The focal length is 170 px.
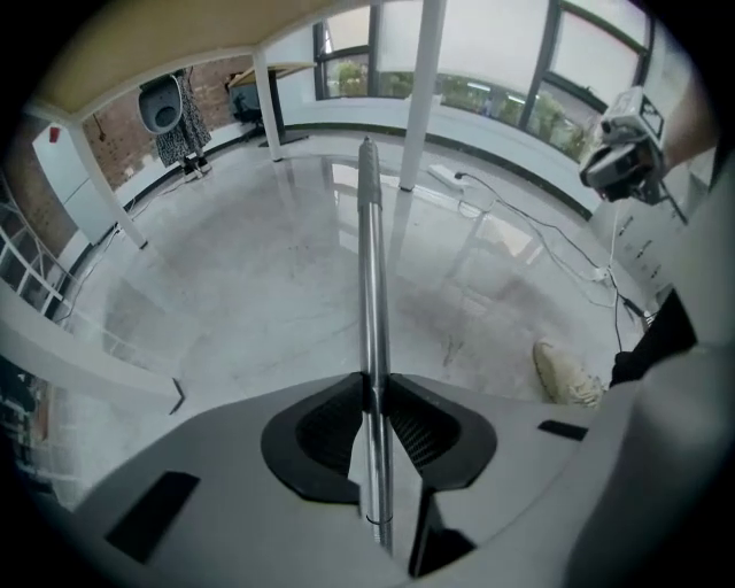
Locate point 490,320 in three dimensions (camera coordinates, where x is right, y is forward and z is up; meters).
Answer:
(0.251, 0.320, -0.055)

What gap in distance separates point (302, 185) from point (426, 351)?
2.434 feet

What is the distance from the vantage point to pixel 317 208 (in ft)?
1.678

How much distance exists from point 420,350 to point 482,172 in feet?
4.319

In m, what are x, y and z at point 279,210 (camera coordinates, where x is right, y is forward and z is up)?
(-0.304, 0.505, 0.280)

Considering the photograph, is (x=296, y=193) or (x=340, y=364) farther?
(x=296, y=193)

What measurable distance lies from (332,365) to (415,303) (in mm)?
191

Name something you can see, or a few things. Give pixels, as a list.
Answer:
- handle [369, 253]

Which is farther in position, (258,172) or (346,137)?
(346,137)

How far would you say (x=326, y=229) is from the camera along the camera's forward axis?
451 millimetres

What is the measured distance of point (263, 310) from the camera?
31.1 centimetres

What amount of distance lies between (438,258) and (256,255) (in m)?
0.458

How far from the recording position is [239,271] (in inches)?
14.19

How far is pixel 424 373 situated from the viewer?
26.4 centimetres

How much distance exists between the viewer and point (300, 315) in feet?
1.017

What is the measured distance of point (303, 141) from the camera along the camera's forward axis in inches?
47.27

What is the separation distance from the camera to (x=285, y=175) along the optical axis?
2.280 ft

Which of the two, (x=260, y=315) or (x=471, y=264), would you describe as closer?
(x=260, y=315)
